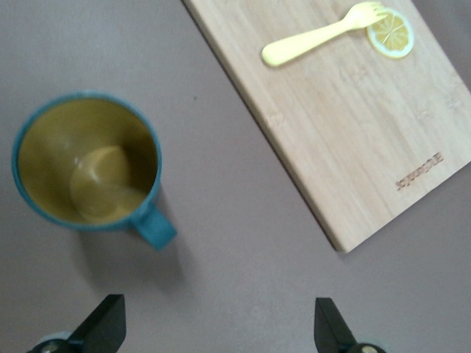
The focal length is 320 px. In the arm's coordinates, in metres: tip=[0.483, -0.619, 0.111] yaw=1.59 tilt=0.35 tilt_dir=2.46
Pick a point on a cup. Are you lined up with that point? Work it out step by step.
Cup: at (85, 158)
Spot straight below the gripper: (198, 288)
Gap right in the picture ≈ -0.097 m
Gap up in the picture ≈ 0.112 m
Picture right, in the arm's axes = (cos(yaw), sin(yaw)) = (cos(1.59), sin(1.59)) = (-0.019, 1.000)
Picture up, in the arm's axes = (-sin(yaw), cos(yaw)) = (-1.000, -0.019)
Move = gap right · picture right + gap up · picture up = -0.097 · (-0.019, 1.000) + 0.112 · (-1.000, -0.019) = (-0.110, -0.099) m
New position = tip + move = (0.483, -0.619) + (-0.110, -0.099) = (0.373, -0.718) m
Distance to move = √((-0.110)² + (-0.099)²) = 0.148 m
Lined up (within 0.02 m)? 0.148 ≥ 0.02, so no
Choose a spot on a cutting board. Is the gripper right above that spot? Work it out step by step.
Cutting board: at (368, 130)
Spot straight below the gripper: (198, 288)
Gap right in the picture ≈ 0.169 m
Gap up in the picture ≈ 0.150 m
Picture right, in the arm's axes = (cos(yaw), sin(yaw)) = (cos(1.59), sin(1.59)) = (-0.019, 1.000)
Picture up, in the arm's axes = (-sin(yaw), cos(yaw)) = (-1.000, -0.019)
Move = gap right · picture right + gap up · picture up = 0.169 · (-0.019, 1.000) + 0.150 · (-1.000, -0.019) = (-0.153, 0.166) m
New position = tip + move = (0.483, -0.619) + (-0.153, 0.166) = (0.330, -0.453) m
Distance to move = √((-0.153)² + 0.166²) = 0.226 m
Lined up (within 0.02 m)? 0.226 ≥ 0.02, so no
